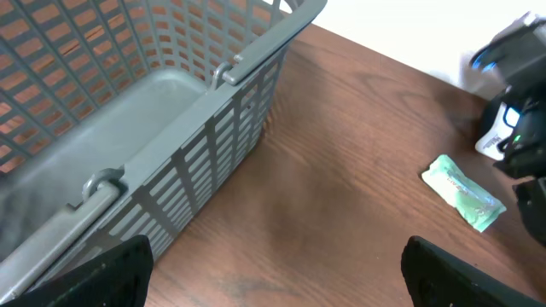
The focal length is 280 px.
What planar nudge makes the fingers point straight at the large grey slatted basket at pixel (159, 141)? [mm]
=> left by 68, then up by 7
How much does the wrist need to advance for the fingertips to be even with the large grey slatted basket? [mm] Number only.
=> 79
